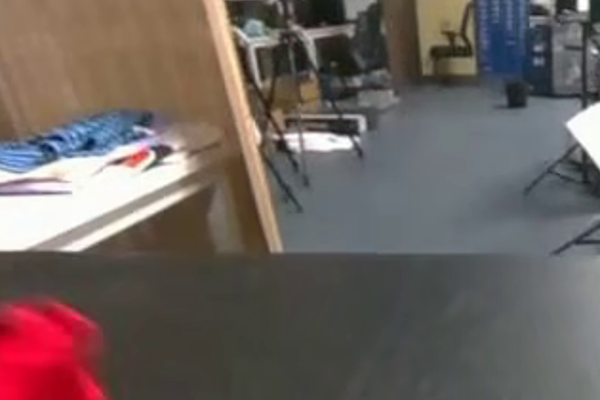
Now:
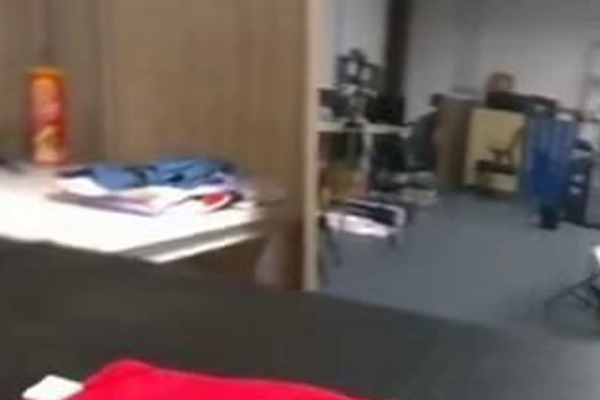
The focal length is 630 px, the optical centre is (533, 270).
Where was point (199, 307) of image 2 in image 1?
[134, 301]
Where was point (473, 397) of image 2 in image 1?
[447, 349]
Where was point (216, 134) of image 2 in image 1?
[132, 79]
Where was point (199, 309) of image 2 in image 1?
[134, 303]
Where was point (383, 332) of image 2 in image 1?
[342, 288]
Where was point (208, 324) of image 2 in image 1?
[146, 321]
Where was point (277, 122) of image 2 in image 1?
[195, 54]
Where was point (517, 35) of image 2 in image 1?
out of view
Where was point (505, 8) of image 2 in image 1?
out of view
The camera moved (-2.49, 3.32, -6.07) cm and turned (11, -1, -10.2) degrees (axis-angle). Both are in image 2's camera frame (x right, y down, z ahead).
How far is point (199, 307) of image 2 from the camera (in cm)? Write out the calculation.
In image 1: (134, 301)
Lens distortion: small
With the camera's turn undone = (134, 301) rotated by (-11, 1, 10.2) degrees = (133, 351)
Parallax in x = 133 - 199 = -66 px
Pixels from centre = 133 - 533 = -400 px
Depth = (focal length * move right - pixels from centre * move ahead) / parallax = (630 * (-2.49) - (-400) * (-6.07)) / (-66) = (-1568.7 - 2428) / (-66) = -3996.7 / (-66) = 60.6 cm
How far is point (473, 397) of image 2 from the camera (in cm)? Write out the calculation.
In image 1: (447, 349)
Lens distortion: small
With the camera's turn undone = (447, 349) rotated by (-11, 1, 10.2) degrees = (431, 459)
Parallax in y = 459 - 397 = 62 px
Pixels from centre = 459 - 270 = 189 px
Depth = (focal length * move down - pixels from centre * move ahead) / parallax = (630 * 3.32 - 189 * (-6.07)) / 62 = (2091.6 - (-1147.23)) / 62 = 3238.83 / 62 = 52.2 cm
